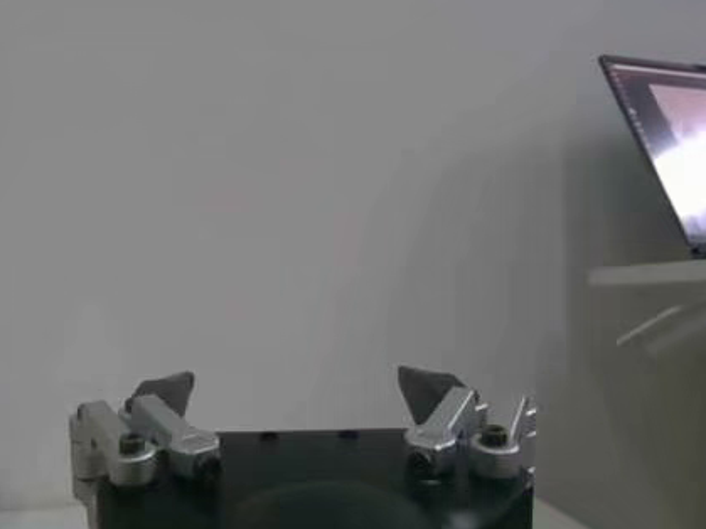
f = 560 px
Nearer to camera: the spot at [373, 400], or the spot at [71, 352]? the spot at [71, 352]
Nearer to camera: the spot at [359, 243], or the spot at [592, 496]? the spot at [359, 243]
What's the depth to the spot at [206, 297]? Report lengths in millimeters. approximately 536 mm
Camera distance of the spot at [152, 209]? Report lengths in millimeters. approximately 520 mm
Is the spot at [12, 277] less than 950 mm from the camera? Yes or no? yes
